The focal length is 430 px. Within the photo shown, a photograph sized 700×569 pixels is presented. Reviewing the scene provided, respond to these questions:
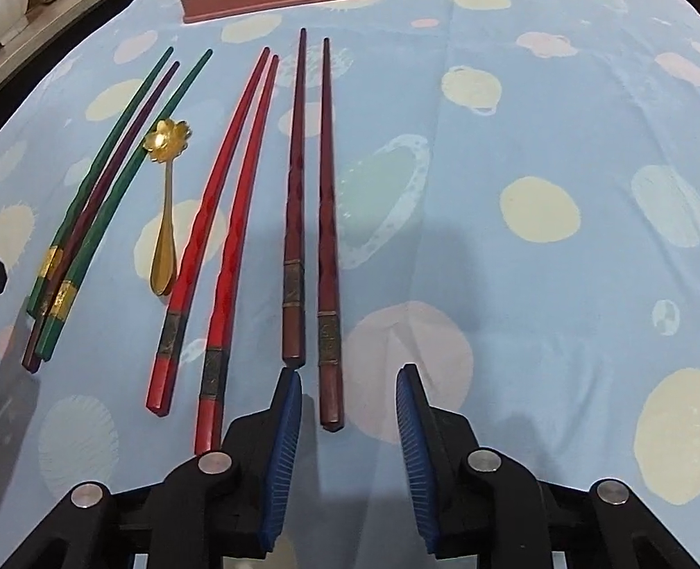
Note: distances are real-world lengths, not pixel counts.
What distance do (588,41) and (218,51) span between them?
0.268 metres

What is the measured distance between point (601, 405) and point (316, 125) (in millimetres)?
180

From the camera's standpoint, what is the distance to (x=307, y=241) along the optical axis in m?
0.172

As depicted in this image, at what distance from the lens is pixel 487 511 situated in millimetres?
67

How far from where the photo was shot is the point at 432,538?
66 millimetres

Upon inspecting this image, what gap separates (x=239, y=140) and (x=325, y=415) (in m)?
0.151

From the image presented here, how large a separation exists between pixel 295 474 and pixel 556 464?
82mm

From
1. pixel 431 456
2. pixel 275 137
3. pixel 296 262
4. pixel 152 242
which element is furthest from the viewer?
pixel 275 137

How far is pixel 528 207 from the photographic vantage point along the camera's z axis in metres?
0.163

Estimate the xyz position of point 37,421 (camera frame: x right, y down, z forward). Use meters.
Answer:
(-0.137, 0.061, 0.145)

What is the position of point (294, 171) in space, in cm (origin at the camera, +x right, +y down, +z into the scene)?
(-2.5, -5.1, 19.1)

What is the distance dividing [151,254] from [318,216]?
7.9cm

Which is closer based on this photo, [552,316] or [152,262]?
[552,316]

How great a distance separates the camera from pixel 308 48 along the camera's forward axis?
0.835ft

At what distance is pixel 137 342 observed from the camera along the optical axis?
159 millimetres

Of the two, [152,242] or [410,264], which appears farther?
[152,242]

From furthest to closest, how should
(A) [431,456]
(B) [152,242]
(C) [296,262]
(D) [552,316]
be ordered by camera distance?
(B) [152,242] → (C) [296,262] → (D) [552,316] → (A) [431,456]

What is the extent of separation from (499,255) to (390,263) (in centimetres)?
4.2

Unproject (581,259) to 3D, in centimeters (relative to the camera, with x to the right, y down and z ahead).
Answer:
(8.8, -0.9, 14.8)

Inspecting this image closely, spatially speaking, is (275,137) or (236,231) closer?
(236,231)

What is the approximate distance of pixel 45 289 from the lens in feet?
0.593

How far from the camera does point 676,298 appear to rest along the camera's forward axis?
13.2 centimetres

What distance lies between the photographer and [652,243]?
14.6 cm
